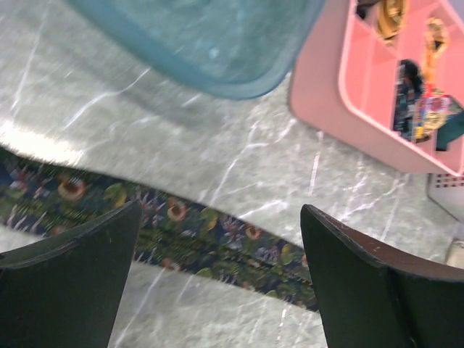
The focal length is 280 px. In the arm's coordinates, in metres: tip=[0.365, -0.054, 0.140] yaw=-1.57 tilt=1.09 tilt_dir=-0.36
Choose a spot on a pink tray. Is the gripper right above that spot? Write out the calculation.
Pink tray: pixel (344, 96)
Going straight down, the gripper lands at: (147, 205)
Gap right in the picture ≈ 0.158 m
Gap up in the picture ≈ 0.109 m
Picture right, in the arm's axes = (cos(yaw), sin(yaw)) = (cos(-1.57), sin(-1.57)) = (0.001, -1.000)
Picture up, in the arm's axes = (-sin(yaw), cos(yaw)) = (1.000, 0.001)
Move = gap right × picture right + gap up × picture up = 0.158 × (0.001, -1.000) + 0.109 × (1.000, 0.001) = (0.109, -0.158) m
New position = tip + move = (0.365, -0.054) + (0.109, -0.158) = (0.474, -0.212) m
Length of the move = √(0.109² + (-0.158)²) = 0.192 m
Lined up (within 0.02 m)? 0.192 ≥ 0.02, so no
